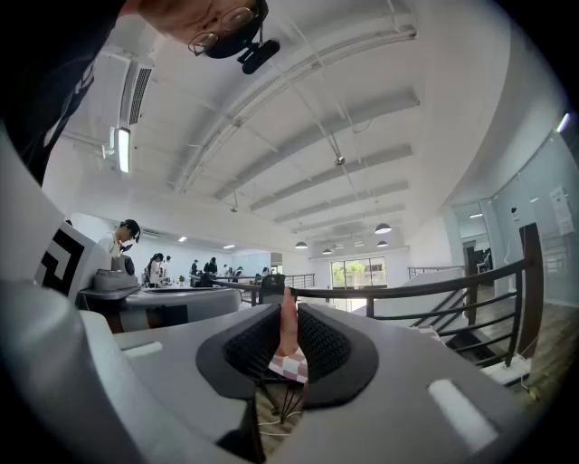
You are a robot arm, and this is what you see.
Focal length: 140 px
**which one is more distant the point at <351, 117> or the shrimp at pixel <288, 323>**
The point at <351, 117>

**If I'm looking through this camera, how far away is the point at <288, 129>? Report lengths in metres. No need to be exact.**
2.2 m

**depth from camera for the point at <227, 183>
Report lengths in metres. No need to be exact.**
3.6 m

